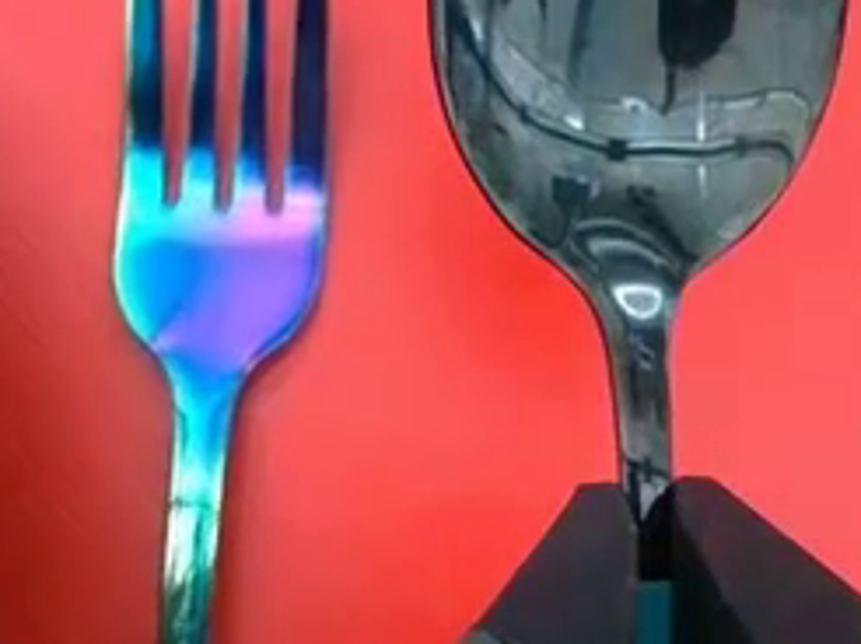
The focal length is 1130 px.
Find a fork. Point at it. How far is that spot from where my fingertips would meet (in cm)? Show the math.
Where the fingertips would meet: at (627, 524), depth: about 10.9 cm
Fork: at (222, 236), depth: about 13.3 cm
Forward = object depth - fingertip depth = 13.3 - 10.9 = 2.4 cm
Right of the fingertips: about -4.5 cm
Down from the fingertips: about -3.0 cm
Total distance = sqrt(forward^2 + right^2 + down^2) = sqrt(2.4^2 + (-4.5)^2 + (-3.0)^2) = 5.9 cm
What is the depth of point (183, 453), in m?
0.126
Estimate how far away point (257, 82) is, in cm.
13.8
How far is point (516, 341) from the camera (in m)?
0.144
